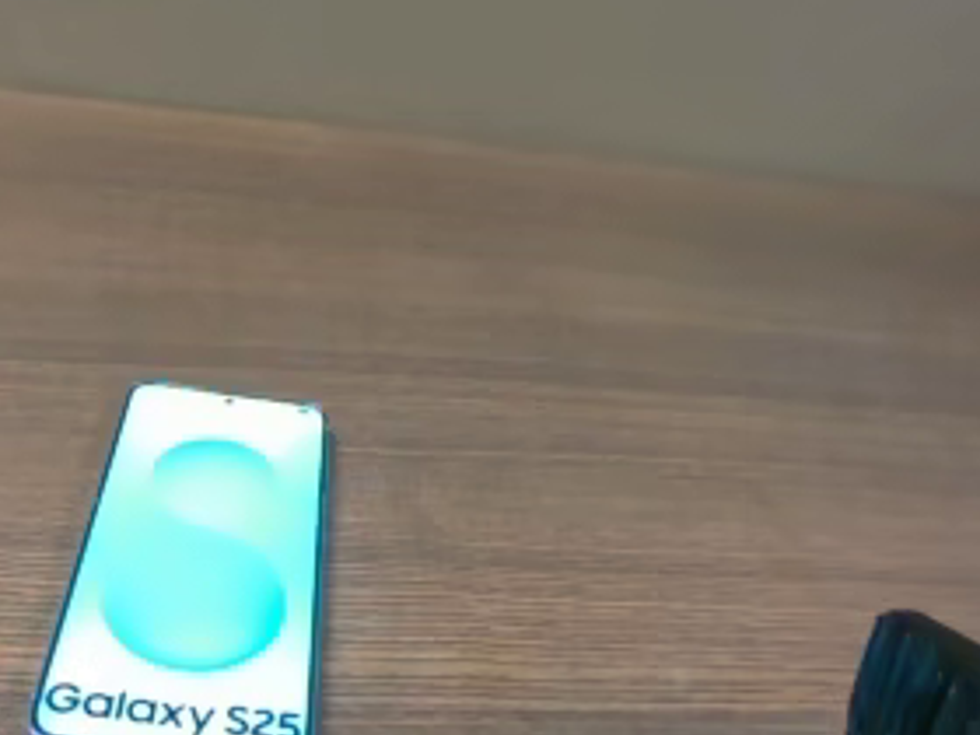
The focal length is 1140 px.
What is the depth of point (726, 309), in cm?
52.6
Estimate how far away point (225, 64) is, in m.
0.61
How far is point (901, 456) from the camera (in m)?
0.44
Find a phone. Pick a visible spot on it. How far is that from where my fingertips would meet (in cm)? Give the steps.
Where the fingertips would meet: pixel (312, 664), depth ≈ 9.5 cm
Phone: pixel (176, 673), depth ≈ 28.9 cm
Forward = object depth - fingertip depth = 28.9 - 9.5 = 19.4 cm
Right of the fingertips ≈ -3.6 cm
Down from the fingertips ≈ 7.1 cm
Distance = √(forward² + right² + down²) = √(19.4² + (-3.6)² + 7.1²) = 21.0 cm
